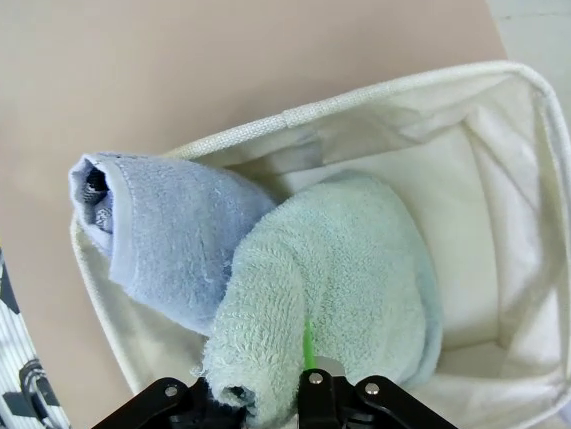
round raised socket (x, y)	round raised socket not found
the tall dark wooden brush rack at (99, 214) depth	not found
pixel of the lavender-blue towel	(167, 239)
